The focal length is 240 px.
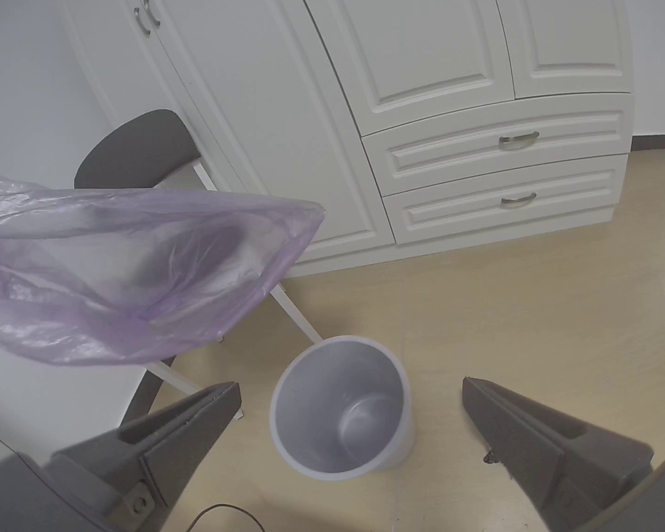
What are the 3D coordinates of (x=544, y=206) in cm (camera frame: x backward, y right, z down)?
(-56.4, 63.8, -17.8)

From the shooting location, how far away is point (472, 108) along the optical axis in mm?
453

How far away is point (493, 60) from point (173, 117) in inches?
32.89

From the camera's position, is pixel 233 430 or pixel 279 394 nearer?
pixel 279 394

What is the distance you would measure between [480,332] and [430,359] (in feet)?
0.472

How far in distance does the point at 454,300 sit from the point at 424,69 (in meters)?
0.595

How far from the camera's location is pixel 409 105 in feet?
1.604

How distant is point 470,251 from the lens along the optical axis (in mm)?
733

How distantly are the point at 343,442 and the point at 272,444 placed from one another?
202 millimetres

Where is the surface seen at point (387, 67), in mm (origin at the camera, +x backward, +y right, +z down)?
(-440, 118, -445)

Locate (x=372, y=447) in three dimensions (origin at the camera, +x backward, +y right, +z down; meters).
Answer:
(-0.442, 0.082, 0.389)

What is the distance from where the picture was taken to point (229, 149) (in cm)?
65.3

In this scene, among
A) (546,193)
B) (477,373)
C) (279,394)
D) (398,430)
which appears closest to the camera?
(398,430)

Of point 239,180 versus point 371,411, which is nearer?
point 371,411

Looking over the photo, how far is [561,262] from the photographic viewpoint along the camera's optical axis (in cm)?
54.0

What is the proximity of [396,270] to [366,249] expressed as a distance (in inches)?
5.07

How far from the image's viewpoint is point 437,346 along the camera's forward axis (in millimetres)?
560

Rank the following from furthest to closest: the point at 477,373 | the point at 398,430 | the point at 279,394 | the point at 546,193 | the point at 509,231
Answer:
the point at 509,231, the point at 546,193, the point at 477,373, the point at 279,394, the point at 398,430

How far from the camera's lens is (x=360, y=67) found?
1.484 ft

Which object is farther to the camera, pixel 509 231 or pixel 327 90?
pixel 509 231

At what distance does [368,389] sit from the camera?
504mm

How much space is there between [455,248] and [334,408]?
62.3cm

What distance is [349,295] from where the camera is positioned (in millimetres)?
826
